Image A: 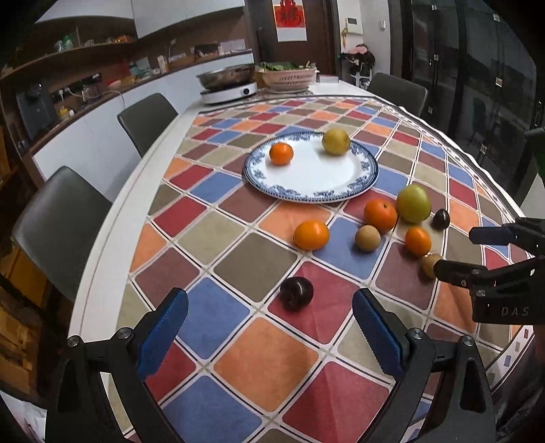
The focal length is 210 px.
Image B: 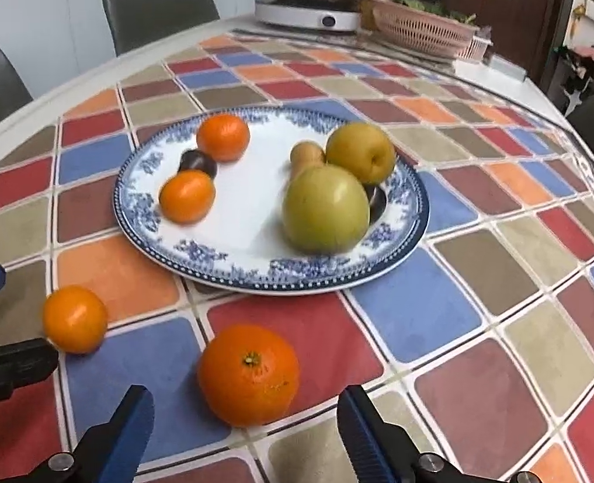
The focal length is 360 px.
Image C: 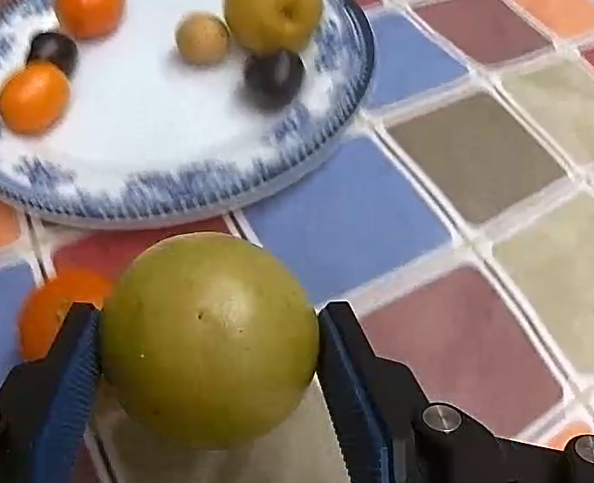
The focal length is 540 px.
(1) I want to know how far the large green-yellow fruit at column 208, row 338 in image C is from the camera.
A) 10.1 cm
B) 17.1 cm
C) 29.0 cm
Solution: A
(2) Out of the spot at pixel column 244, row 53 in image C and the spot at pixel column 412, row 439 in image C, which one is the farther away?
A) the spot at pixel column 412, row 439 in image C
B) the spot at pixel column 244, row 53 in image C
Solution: B
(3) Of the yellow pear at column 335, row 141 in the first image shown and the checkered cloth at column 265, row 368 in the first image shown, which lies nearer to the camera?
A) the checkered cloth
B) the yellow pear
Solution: A
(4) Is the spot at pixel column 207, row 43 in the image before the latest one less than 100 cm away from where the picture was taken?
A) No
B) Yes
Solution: B
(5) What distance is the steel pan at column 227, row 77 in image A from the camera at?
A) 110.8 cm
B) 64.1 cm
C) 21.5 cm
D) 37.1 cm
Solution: B
